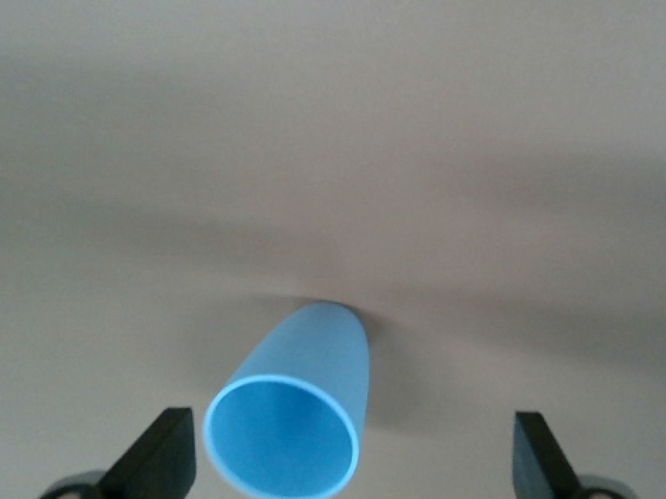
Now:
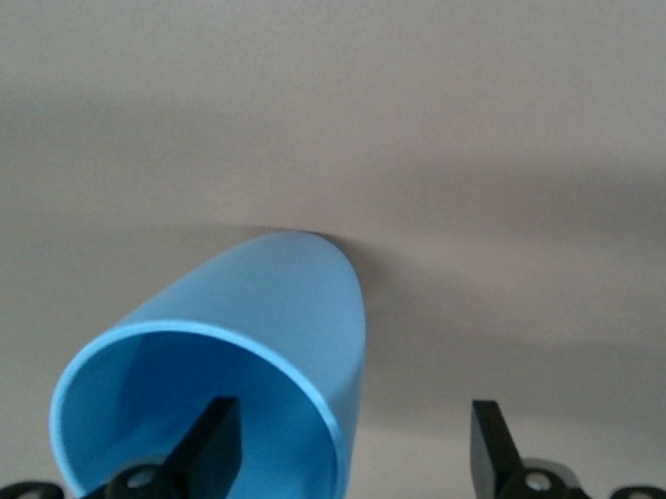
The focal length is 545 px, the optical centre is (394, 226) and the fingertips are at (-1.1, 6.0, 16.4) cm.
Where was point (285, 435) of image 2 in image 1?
[318, 439]
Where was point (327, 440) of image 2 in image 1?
[347, 435]
